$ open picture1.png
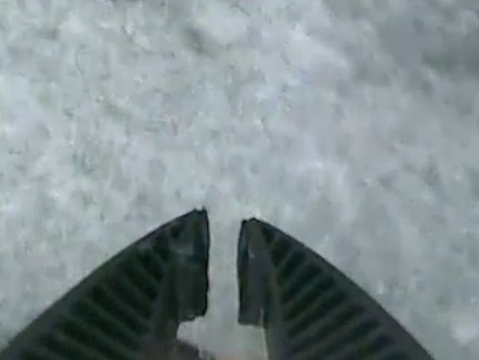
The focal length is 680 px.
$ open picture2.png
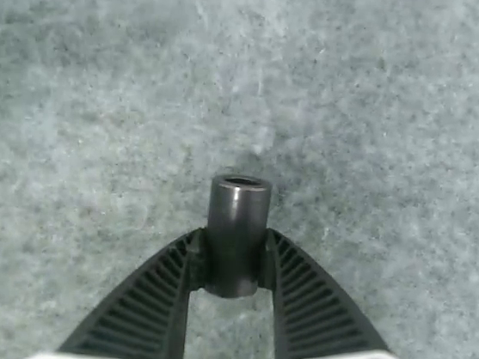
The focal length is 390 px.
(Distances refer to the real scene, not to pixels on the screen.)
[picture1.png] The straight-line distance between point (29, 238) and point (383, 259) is 10 cm.
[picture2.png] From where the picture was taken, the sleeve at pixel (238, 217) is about 12 cm away.
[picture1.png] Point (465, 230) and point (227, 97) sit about 8 cm from each other.
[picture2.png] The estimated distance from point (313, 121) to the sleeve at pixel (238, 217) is 6 cm.
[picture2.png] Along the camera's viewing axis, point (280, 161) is 15 cm out.
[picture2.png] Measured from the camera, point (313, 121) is 15 cm away.
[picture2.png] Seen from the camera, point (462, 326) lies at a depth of 15 cm.
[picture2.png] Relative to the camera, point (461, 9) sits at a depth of 16 cm.
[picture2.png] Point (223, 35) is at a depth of 15 cm.
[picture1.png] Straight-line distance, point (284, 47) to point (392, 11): 3 cm.
